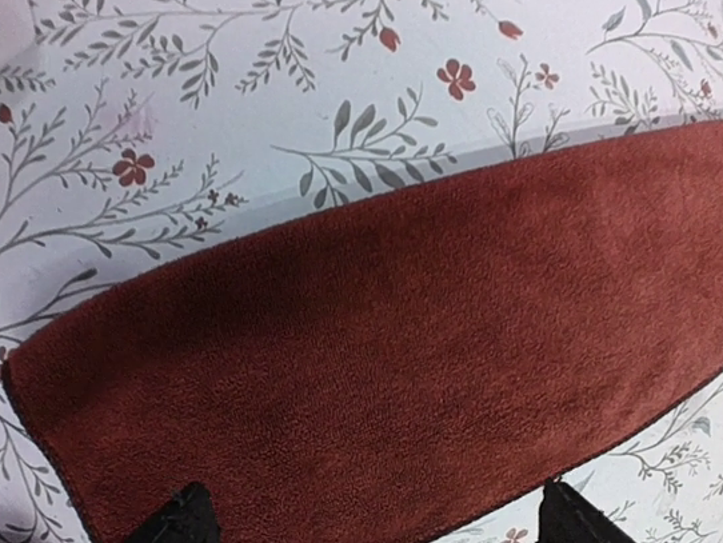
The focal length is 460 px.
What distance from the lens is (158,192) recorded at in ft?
0.483

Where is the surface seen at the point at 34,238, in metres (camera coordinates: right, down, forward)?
(-0.120, -0.013, 0.137)

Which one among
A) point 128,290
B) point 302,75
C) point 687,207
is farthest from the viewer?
point 687,207

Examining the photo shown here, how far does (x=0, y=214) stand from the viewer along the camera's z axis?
0.133 metres

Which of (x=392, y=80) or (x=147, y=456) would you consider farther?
(x=392, y=80)

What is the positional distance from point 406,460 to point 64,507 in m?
0.142

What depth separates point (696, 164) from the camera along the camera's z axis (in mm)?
188

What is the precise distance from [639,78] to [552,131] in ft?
0.240

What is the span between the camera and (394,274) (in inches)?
6.28

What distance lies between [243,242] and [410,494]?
0.375 ft

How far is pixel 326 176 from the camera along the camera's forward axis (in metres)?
0.159

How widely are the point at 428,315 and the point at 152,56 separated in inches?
5.54

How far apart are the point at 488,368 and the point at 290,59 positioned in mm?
139

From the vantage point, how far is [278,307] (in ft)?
0.494

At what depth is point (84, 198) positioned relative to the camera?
0.141 m

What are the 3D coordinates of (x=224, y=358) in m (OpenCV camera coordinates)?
(-0.046, 0.029, 0.147)

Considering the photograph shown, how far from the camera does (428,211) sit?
0.161 meters

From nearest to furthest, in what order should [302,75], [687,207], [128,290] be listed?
1. [128,290]
2. [302,75]
3. [687,207]

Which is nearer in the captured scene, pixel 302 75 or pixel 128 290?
pixel 128 290

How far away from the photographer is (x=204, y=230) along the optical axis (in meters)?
0.151

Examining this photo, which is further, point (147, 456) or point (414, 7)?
point (414, 7)

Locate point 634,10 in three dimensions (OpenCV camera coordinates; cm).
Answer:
(14.8, -14.4, 18.9)

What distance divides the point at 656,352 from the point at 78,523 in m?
0.273
